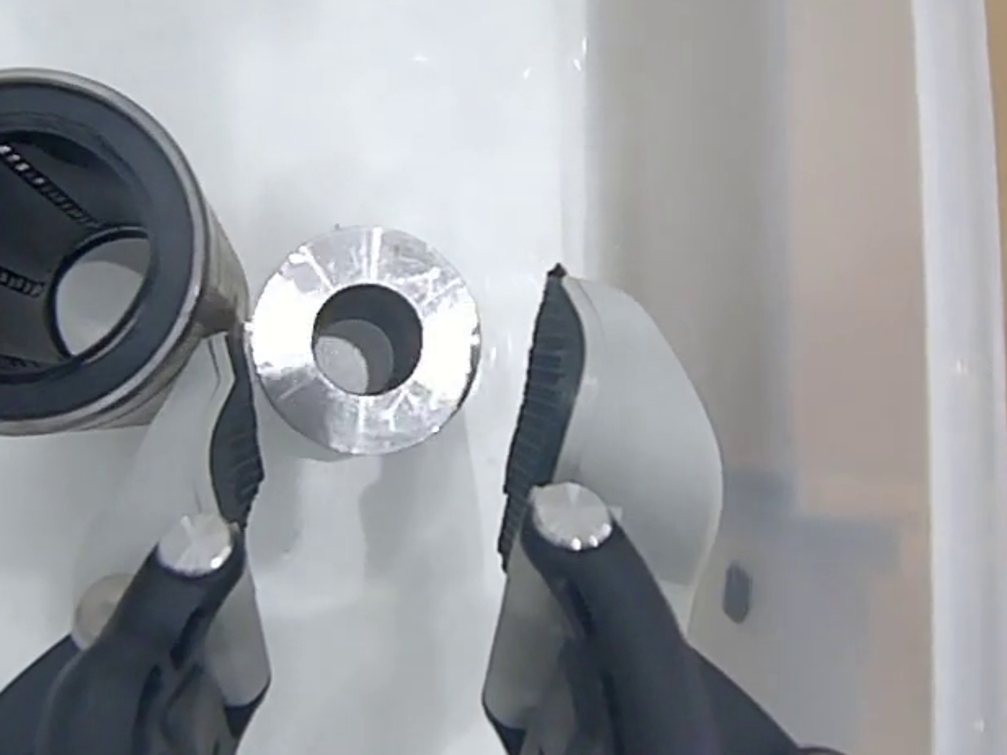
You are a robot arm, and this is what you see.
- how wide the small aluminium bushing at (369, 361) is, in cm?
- Approximately 3.8 cm
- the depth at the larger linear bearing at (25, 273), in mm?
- Approximately 142 mm
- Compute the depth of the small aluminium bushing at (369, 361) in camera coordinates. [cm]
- Approximately 14.0 cm
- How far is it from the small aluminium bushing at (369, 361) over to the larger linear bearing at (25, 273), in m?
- Approximately 0.065 m
